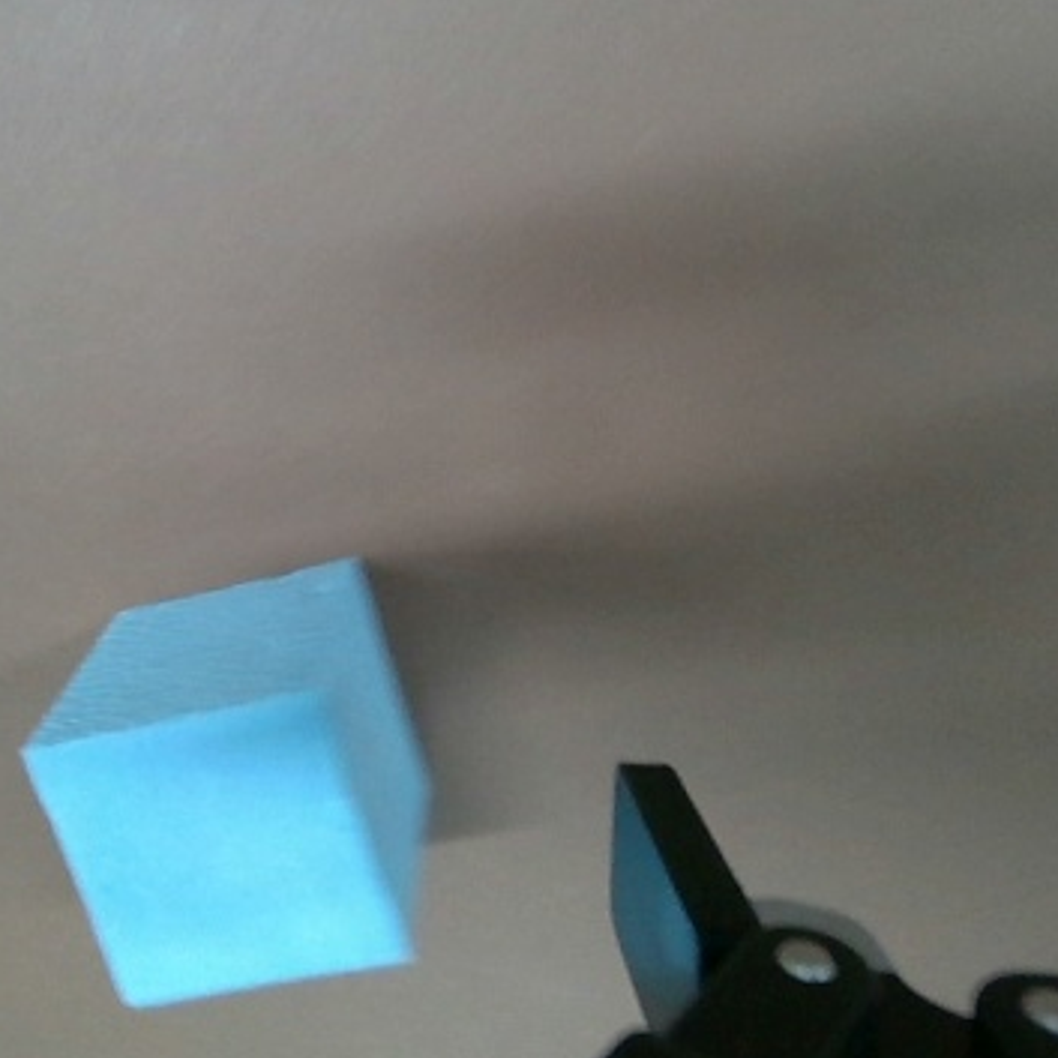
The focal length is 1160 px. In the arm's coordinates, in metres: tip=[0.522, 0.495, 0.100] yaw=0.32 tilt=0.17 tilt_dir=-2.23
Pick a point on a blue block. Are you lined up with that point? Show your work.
Blue block: at (247, 813)
Where the gripper would land: (373, 526)
Error right in the image ≈ -0.014 m
Error up in the image ≈ -0.029 m
Image right, in the arm's axes = (cos(yaw), sin(yaw)) = (cos(0.32), sin(0.32)) = (0.949, 0.315)
Image up, in the arm's axes = (-sin(yaw), cos(yaw)) = (-0.315, 0.949)
Move = error right * image right + error up * image up = -0.014 * (0.949, 0.315) + (-0.029) * (-0.315, 0.949) = (-0.004, -0.032) m
New position = tip + move = (0.522, 0.495) + (-0.004, -0.032) = (0.518, 0.463) m
Distance to move = sqrt((-0.004)^2 + (-0.032)^2) = 0.032 m
Lined up (within 0.02 m)? 0.032 >= 0.02, so no
